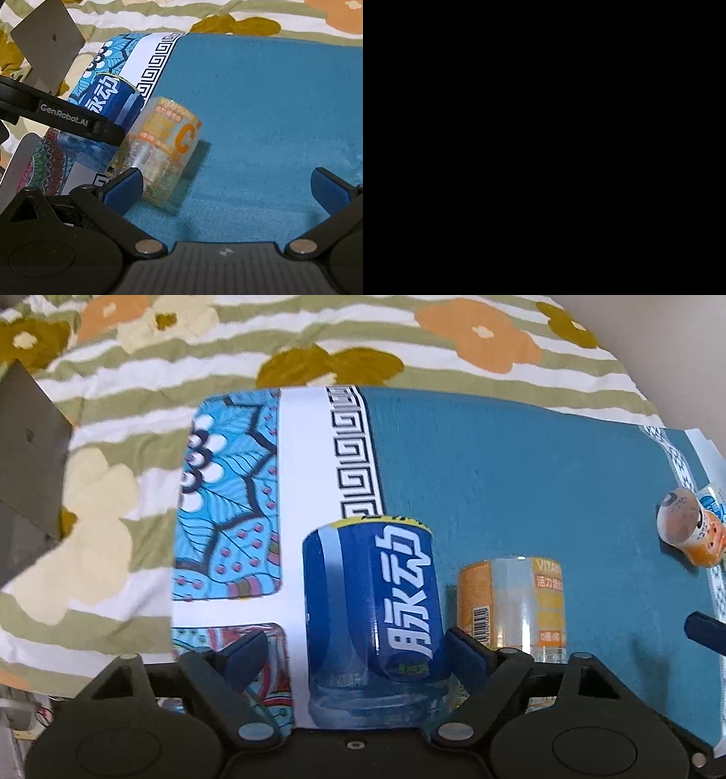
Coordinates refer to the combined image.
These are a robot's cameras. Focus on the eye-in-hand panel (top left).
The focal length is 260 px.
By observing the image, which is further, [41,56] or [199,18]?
[199,18]

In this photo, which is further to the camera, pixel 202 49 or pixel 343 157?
pixel 202 49

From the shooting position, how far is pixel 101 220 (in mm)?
75

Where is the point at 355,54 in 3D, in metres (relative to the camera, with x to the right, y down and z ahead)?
(0.214, -0.111, 0.259)

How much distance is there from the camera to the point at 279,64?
283 millimetres

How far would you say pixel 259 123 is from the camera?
9.96 inches

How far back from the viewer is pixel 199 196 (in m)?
0.235

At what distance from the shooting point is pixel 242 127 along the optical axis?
25.6 cm

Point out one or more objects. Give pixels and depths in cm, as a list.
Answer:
- orange-labelled cup [164,151]: 20.6 cm
- grey stand [48,46]: 63.3 cm
- blue cup [108,106]: 24.2 cm

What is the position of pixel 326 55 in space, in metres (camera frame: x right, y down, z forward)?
(0.175, -0.109, 0.271)

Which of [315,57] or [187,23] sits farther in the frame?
[187,23]

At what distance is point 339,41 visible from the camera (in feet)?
1.643

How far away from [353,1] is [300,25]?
0.216 meters

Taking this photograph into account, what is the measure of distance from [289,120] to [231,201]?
0.099 meters

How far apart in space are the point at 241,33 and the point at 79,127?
54.4 cm

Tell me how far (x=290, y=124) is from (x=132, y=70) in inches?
8.51

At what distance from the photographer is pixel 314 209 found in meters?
0.199

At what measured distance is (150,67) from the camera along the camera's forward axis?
0.336 m
